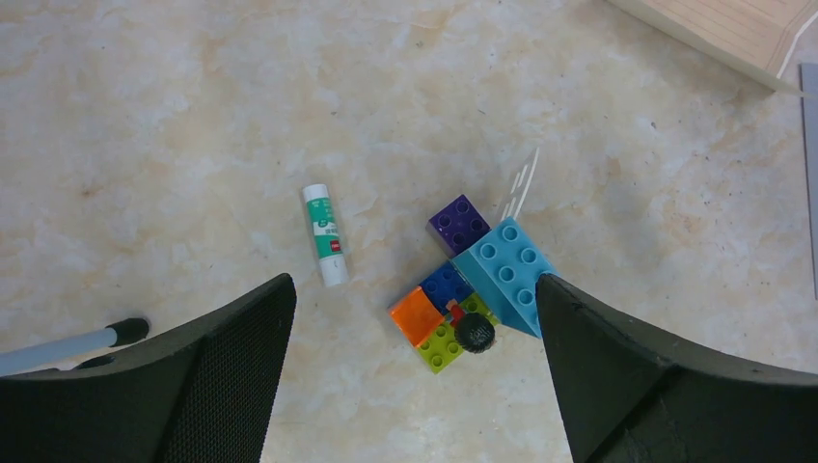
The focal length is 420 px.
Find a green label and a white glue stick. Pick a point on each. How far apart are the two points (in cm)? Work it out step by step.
Green label: pixel (325, 229), depth ~ 32.8 cm
White glue stick: pixel (316, 195), depth ~ 33.3 cm
Gap in the image plane ~ 2.8 cm
Depth gap = 33.3 - 32.8 = 0.5 cm
Straight-line distance = sqrt(gap in the image plane**2 + depth gap**2) = sqrt(2.8**2 + 0.5**2) = 2.8 cm
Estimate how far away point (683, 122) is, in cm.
37.6
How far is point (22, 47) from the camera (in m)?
0.359
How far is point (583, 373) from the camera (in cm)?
10.7
